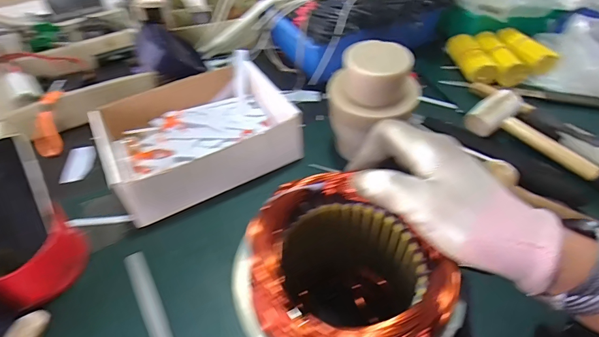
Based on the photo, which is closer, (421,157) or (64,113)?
(421,157)

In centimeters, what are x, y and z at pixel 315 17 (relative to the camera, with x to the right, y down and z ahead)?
(2.8, -26.0, 62.8)

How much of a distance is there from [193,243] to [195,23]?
0.46 metres

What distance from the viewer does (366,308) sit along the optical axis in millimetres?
294

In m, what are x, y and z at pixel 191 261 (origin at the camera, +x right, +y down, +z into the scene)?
(-0.130, 0.111, 0.438)

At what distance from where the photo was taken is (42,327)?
0.38m

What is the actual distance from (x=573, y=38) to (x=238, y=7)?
62.4 centimetres

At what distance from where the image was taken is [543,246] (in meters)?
0.21

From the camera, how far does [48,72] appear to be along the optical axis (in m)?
0.67

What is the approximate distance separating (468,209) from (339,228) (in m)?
0.10

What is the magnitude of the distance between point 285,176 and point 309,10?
320 mm

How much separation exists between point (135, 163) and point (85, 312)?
0.674 feet

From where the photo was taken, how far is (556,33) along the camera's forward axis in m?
0.67

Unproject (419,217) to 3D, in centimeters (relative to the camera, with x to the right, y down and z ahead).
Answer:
(7.5, 3.1, 23.0)

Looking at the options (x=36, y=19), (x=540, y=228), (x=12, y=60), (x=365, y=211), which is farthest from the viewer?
(x=36, y=19)

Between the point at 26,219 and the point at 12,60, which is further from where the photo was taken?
the point at 12,60

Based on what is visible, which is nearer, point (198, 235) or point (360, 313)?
point (360, 313)

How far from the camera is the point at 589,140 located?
19.69 inches

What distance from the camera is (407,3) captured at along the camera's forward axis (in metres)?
0.59

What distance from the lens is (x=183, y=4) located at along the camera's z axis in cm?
71.0

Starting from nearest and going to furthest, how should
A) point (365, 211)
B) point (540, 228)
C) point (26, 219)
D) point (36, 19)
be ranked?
point (540, 228) → point (365, 211) → point (26, 219) → point (36, 19)

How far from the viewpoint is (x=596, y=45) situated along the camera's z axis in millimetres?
608

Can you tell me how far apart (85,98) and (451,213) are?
1.950 ft
